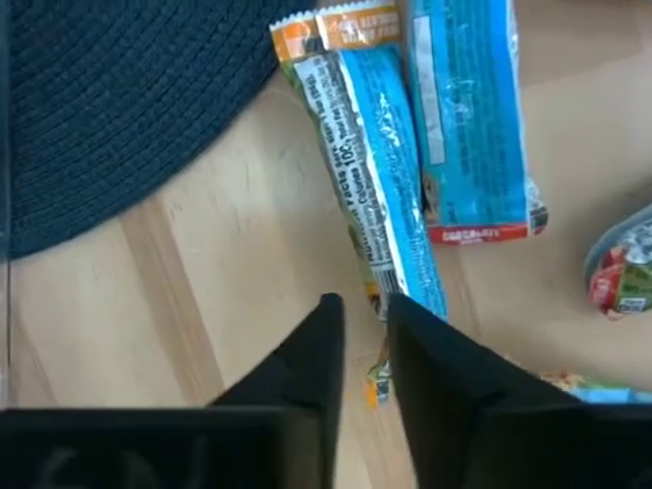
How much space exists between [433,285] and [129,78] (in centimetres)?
12.9

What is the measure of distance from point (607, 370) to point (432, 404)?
0.118 m

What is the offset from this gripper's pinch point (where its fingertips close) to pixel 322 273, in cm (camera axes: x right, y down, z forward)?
(-1.3, -0.8, 5.4)

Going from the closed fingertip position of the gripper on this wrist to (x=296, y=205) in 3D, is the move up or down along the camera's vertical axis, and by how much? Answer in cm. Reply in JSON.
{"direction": "up", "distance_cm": 3.2}

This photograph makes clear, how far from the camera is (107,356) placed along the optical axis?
6.93 inches

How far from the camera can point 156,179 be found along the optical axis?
0.532ft

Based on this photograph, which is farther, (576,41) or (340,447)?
(340,447)

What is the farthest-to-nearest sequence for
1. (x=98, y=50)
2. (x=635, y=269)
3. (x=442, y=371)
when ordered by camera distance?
(x=98, y=50)
(x=635, y=269)
(x=442, y=371)

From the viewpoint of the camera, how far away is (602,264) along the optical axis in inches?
5.19

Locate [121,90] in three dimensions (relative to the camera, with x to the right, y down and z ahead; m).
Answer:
(-0.074, -0.056, 0.160)

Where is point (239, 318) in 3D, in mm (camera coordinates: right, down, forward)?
(-33, 28, 169)

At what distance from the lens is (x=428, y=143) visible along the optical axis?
14.1 centimetres

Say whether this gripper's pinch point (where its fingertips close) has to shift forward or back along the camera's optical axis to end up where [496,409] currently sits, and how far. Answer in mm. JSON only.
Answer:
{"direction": "back", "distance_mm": 52}

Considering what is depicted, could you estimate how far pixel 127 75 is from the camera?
0.158 m

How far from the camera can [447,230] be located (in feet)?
0.492

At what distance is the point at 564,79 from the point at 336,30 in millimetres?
78

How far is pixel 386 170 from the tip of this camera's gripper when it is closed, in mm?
49

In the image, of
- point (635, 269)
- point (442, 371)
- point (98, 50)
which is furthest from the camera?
point (98, 50)

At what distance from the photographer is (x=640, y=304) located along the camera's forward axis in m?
0.137

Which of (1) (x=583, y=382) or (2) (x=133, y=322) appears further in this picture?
(2) (x=133, y=322)

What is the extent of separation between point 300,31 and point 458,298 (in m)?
0.105

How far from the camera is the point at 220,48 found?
0.153 meters

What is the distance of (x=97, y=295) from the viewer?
0.173 meters

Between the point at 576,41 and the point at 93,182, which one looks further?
the point at 93,182

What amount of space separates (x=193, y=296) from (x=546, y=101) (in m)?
0.144

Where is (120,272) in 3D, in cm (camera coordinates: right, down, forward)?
(-7.9, 1.1, 17.1)

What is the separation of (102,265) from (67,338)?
3.5 cm
